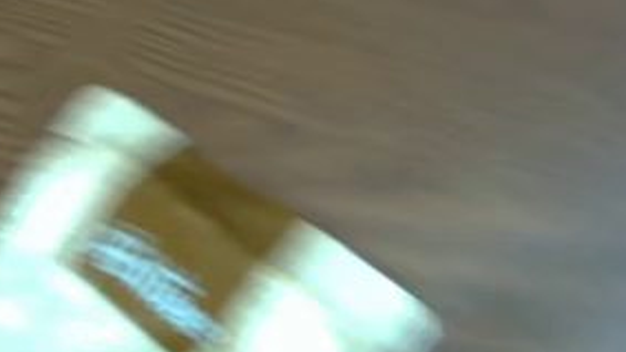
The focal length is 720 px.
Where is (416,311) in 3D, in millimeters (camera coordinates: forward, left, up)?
(236, -32, -43)

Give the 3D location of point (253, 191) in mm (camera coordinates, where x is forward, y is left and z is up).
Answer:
(265, 23, -6)

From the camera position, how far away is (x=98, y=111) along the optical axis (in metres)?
0.294

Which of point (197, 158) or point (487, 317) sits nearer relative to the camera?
point (487, 317)

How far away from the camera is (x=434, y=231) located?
9.64 inches

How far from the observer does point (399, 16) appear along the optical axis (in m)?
0.276

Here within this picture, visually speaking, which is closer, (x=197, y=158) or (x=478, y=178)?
(x=478, y=178)

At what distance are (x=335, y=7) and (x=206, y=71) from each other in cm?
5.6

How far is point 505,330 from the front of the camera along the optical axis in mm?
229

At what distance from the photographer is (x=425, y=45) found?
0.270 m

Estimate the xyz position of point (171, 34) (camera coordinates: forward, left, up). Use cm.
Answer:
(29.9, 6.0, 6.0)

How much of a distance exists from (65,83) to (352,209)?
142 millimetres

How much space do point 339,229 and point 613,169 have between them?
8.7 centimetres

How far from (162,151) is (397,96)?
0.302 ft

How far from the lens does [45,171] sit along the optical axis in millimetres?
289

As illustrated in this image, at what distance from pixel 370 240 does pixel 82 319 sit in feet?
0.363

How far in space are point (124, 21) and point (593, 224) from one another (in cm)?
20.1

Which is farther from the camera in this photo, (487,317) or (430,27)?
(430,27)

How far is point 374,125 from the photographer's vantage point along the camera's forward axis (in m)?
0.263

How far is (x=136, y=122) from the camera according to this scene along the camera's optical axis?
11.33 inches

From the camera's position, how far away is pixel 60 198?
28.0 cm
